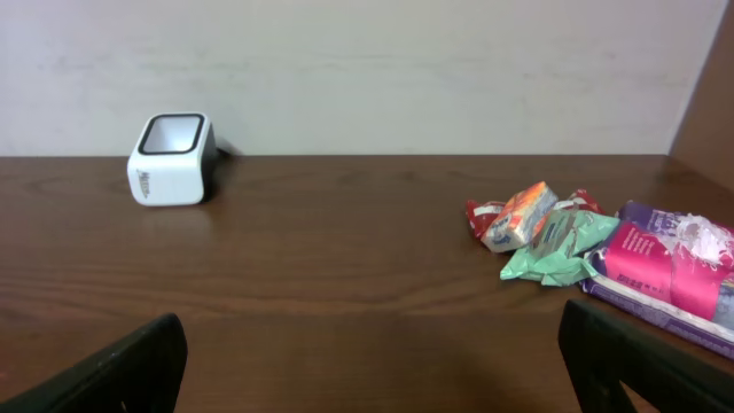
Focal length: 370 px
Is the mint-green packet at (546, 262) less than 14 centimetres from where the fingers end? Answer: no
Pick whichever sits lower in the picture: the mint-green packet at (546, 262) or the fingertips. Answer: In the picture, the fingertips appear lower than the mint-green packet at (546, 262).
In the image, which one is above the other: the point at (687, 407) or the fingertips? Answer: In the image, the fingertips are above the point at (687, 407).
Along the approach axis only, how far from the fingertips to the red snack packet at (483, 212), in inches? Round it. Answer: Around 12 inches to go.
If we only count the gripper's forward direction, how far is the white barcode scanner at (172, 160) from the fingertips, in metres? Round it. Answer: I'd say 0.35 metres.
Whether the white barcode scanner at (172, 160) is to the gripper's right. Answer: no
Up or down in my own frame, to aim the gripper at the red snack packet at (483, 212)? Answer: Go down.
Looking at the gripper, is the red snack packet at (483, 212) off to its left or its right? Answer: The answer is right.
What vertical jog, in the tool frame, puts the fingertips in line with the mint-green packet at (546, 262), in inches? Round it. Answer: Go 5 inches down.
